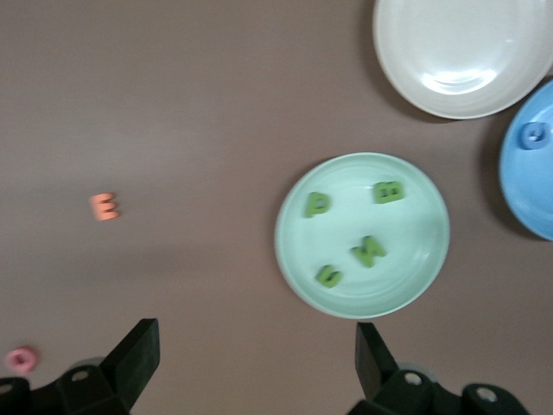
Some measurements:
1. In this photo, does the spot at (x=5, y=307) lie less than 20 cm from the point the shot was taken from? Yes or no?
no
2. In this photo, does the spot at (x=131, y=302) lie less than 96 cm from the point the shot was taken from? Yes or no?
yes
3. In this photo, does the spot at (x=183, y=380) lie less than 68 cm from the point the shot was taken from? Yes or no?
yes
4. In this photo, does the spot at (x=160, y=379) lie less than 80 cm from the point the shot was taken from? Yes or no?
yes
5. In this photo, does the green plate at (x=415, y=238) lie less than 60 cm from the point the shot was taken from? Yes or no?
yes
